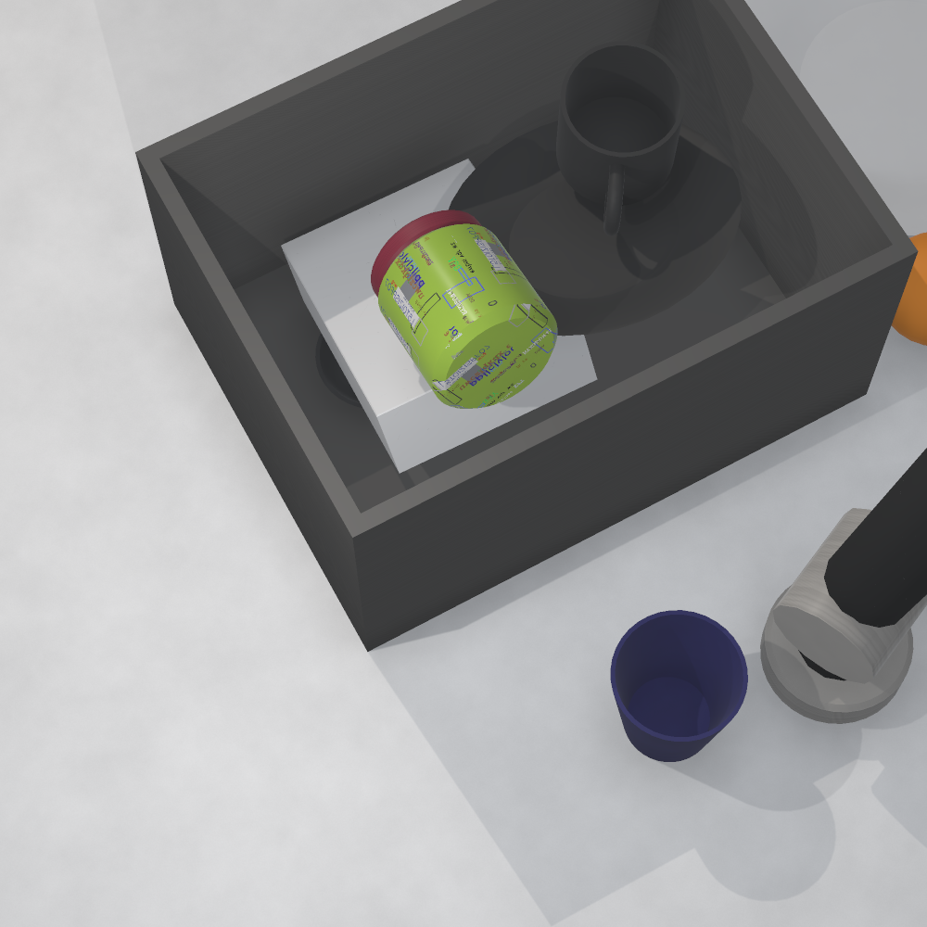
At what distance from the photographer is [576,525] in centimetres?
165.6

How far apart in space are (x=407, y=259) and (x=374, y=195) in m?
0.24

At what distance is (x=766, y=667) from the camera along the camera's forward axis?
1.64m

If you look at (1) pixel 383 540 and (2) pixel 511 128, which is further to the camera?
(2) pixel 511 128

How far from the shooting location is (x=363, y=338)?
1.63m

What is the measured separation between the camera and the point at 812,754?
1635 mm

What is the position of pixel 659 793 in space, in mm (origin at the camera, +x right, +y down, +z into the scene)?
(130, 220, 1625)

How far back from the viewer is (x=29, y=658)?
1663 mm

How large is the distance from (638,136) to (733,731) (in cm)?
40.5

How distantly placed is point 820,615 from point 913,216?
1.295 ft

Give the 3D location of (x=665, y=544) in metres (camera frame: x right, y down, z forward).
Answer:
(0.140, 0.056, 1.692)

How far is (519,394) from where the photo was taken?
161.1 centimetres

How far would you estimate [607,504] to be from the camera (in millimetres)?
1653

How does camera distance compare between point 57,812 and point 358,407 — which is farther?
point 358,407

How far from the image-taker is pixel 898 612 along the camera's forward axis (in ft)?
4.85

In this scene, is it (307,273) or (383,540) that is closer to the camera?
(383,540)

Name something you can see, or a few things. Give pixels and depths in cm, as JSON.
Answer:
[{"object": "jar", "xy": [463, 310], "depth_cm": 148.8}]

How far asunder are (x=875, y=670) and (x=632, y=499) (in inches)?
9.05
